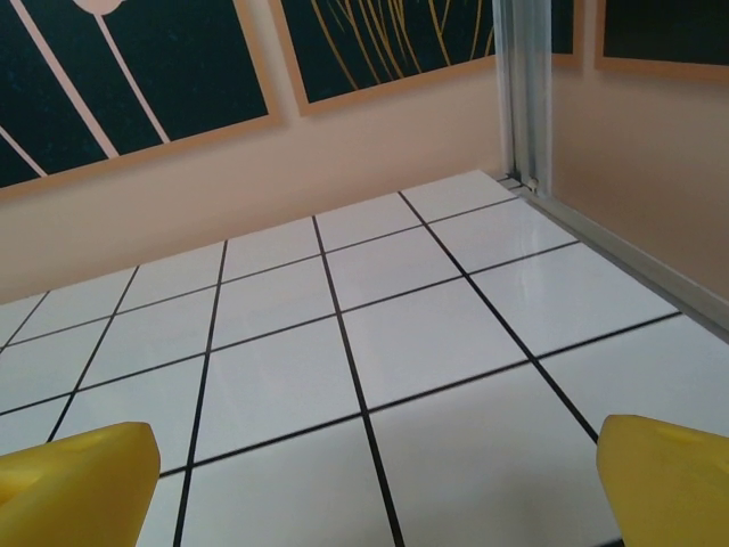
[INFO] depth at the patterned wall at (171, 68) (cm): 43.3
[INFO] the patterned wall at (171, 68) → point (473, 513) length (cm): 45.3
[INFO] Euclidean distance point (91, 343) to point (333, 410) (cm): 24.4
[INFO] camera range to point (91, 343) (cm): 37.5
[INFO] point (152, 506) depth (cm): 22.6
